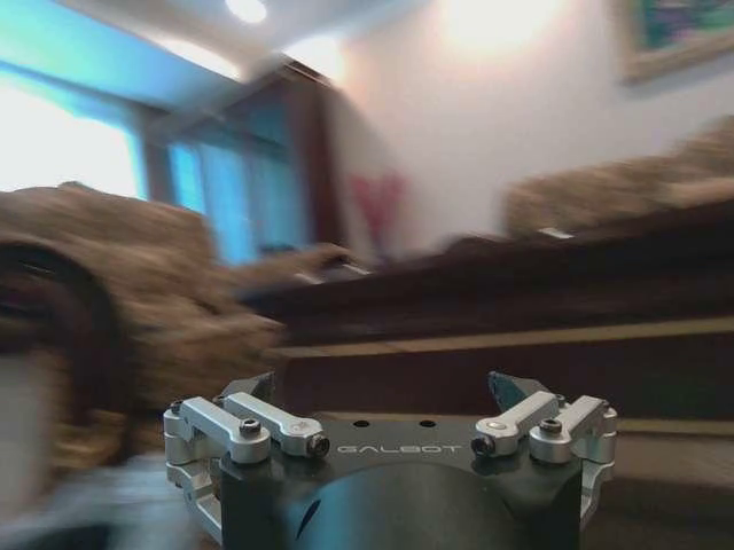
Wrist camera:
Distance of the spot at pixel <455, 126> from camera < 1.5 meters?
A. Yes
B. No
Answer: B. No
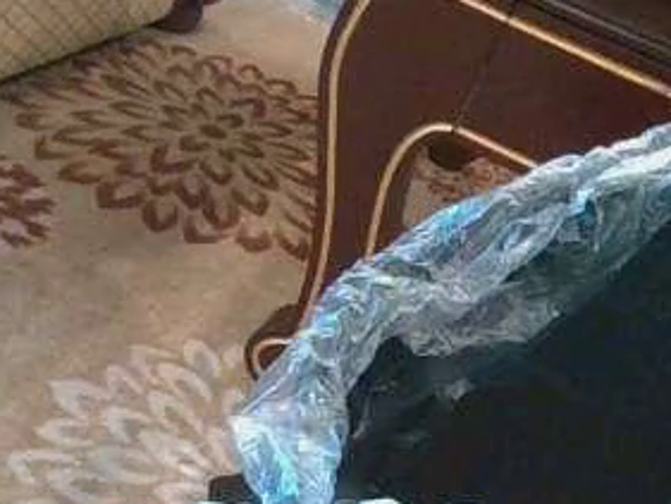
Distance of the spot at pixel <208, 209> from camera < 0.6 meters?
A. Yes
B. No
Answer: B. No
